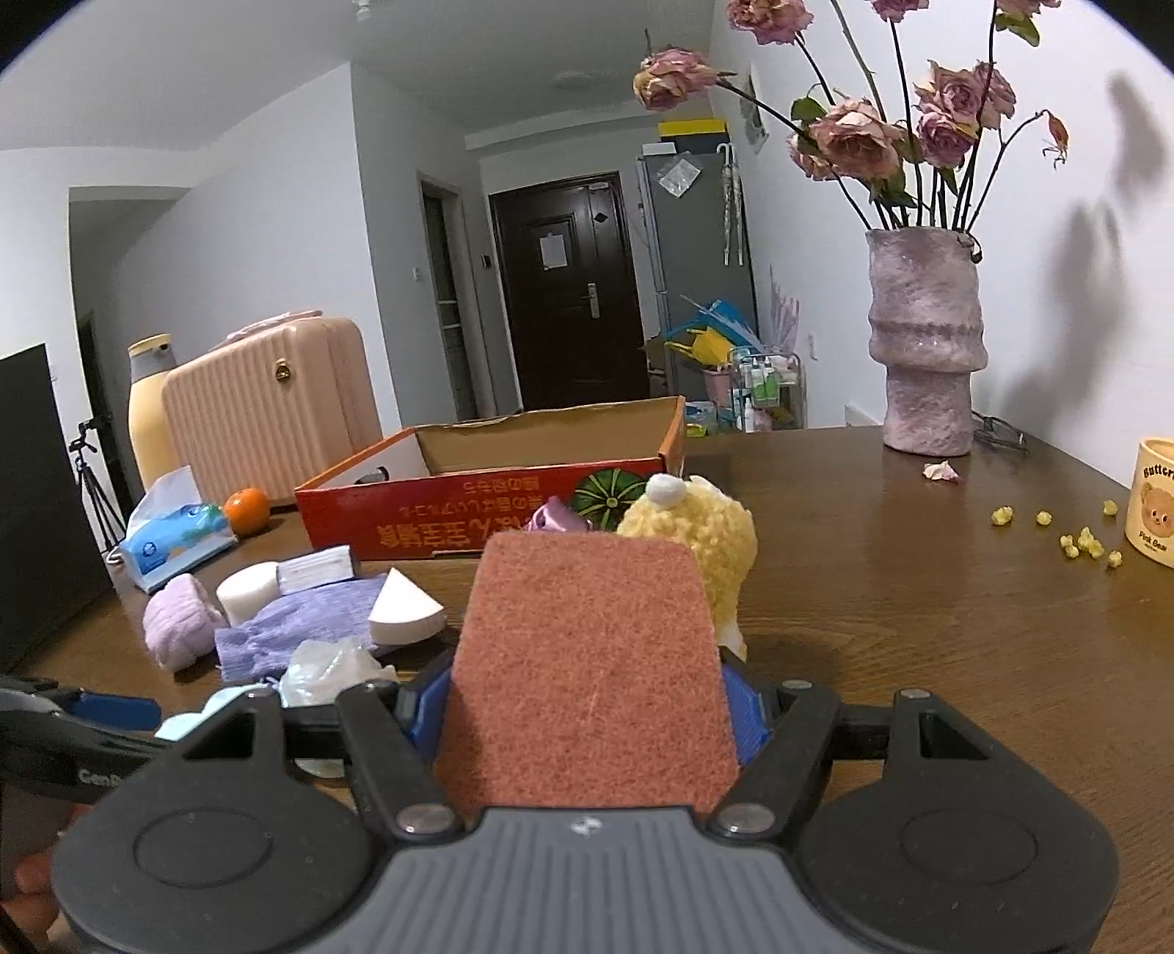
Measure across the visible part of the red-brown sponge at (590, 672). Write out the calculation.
True size ~ 6.2 cm
Opposite edges: (452, 675), (720, 671)
Apparent size = sqrt((720 - 452)**2 + (675 - 671)**2) = 268 px
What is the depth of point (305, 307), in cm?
259.8
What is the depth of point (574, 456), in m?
0.604
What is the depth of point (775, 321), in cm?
226.2
